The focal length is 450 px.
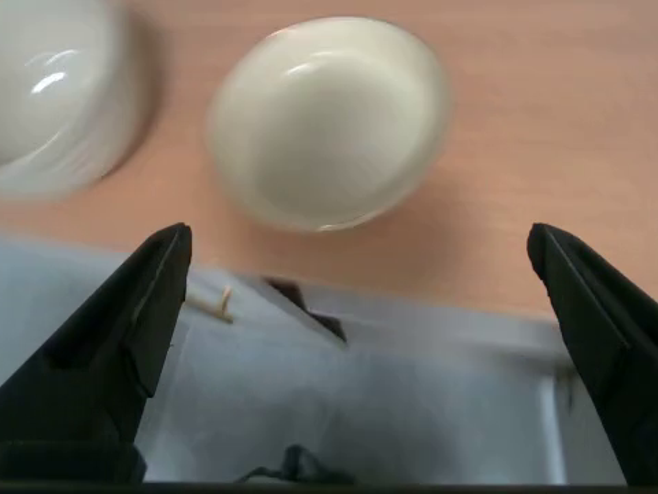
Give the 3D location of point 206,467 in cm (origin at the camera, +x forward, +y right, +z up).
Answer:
(97.4, -26.4, -47.5)

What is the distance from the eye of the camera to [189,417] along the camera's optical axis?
101.6 centimetres

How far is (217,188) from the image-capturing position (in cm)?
26.8

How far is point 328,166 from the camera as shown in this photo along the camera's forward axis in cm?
26.0

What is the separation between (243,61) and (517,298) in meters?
0.213

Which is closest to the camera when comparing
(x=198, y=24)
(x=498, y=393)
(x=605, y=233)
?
(x=605, y=233)

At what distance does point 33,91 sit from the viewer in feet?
0.951

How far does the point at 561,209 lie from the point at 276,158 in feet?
0.518

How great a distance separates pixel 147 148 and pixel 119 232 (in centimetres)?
6.0

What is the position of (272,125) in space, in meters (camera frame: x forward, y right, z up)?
(0.280, -0.035, 0.076)

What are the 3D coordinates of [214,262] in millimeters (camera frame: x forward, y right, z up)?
(249, -63, -9)

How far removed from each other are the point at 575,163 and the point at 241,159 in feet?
0.608

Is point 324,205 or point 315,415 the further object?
point 315,415

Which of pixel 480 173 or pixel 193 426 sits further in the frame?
pixel 193 426

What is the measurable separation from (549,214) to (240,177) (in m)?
0.170

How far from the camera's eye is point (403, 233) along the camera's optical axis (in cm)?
23.5

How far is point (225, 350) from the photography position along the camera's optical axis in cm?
104.3

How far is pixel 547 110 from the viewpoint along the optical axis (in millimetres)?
249

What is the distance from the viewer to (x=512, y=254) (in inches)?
8.66

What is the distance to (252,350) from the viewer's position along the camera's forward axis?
1.025 metres

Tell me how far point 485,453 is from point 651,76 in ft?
2.526

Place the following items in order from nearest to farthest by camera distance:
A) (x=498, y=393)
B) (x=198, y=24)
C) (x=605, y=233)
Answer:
(x=605, y=233) < (x=198, y=24) < (x=498, y=393)
